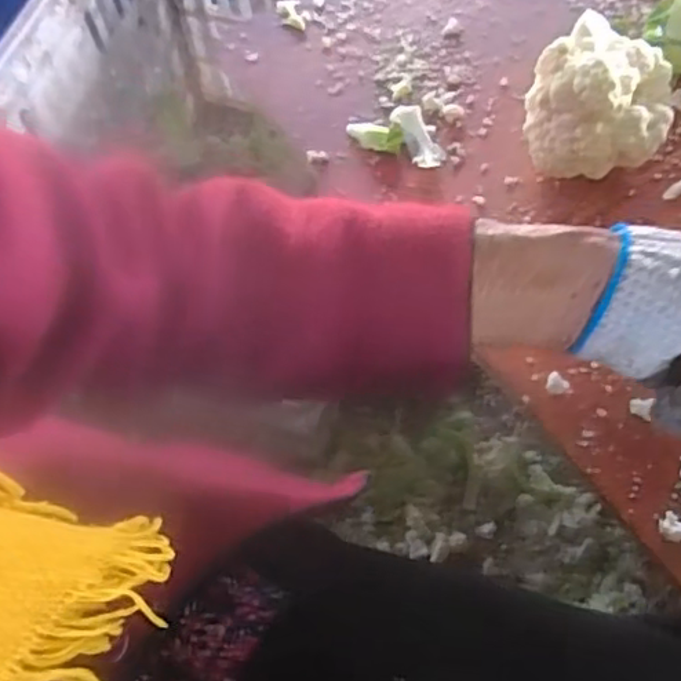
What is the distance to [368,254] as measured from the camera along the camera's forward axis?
0.334 m

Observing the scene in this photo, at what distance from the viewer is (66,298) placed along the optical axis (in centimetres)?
30.5

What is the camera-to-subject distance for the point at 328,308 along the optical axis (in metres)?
0.338

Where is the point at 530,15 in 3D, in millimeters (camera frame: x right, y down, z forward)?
(142, -231, 588)

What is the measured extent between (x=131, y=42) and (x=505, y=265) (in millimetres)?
685

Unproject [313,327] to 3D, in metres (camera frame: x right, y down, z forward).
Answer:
(-0.010, -0.003, 0.341)

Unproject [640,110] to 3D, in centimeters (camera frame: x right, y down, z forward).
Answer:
(17.5, -12.9, 45.1)

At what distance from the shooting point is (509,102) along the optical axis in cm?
54.9

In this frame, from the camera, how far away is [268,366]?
1.159 feet

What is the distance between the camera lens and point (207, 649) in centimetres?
30.9

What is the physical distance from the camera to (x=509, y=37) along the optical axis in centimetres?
57.4

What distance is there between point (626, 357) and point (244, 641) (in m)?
0.200

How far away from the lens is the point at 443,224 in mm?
332

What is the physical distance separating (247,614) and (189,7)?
81.1 cm

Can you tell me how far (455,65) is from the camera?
56.9 cm
